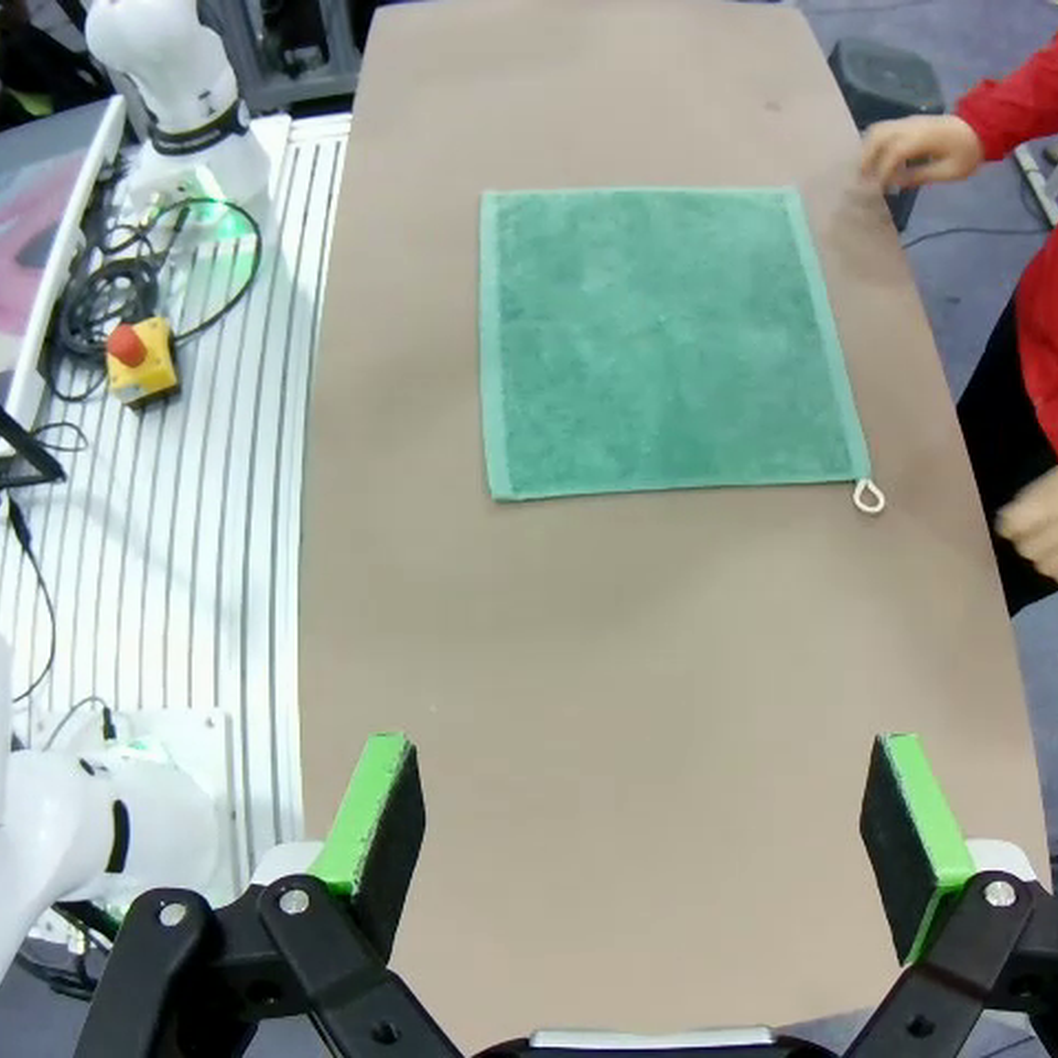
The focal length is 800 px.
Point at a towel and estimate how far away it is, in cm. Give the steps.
Position in the image: (657, 329)
Edge pixels: (478, 348), (835, 329)
Size in pixels = √((835 - 478)² + (348 - 329)²) = 358 px
Actual size ≈ 34.0 cm
Depth = focal length · actual size / size in pixels = 800 · 34.0 / 358 = 76.0 cm
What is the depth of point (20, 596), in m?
0.719
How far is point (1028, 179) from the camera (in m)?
2.090
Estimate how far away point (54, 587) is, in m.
0.727
